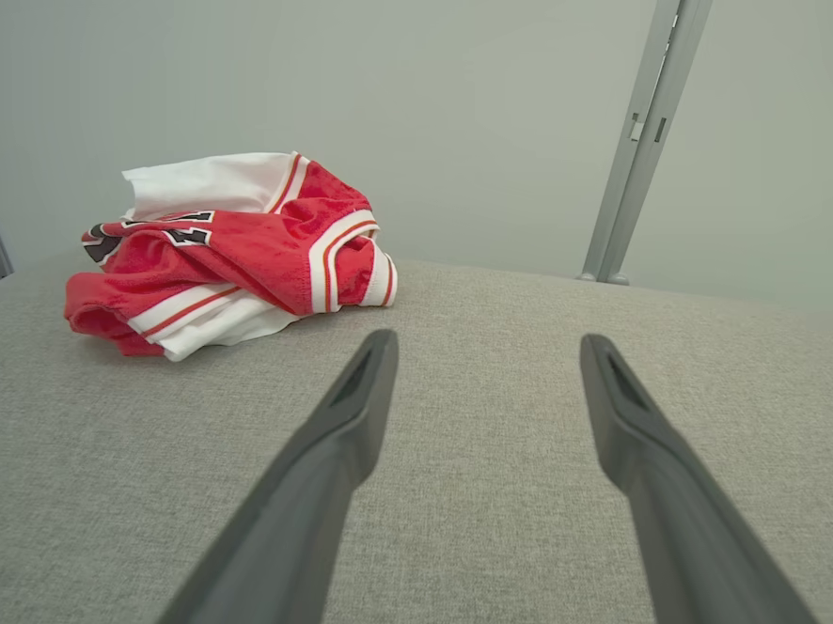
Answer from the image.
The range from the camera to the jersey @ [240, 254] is 26 cm.
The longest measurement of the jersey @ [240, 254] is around 20 cm.
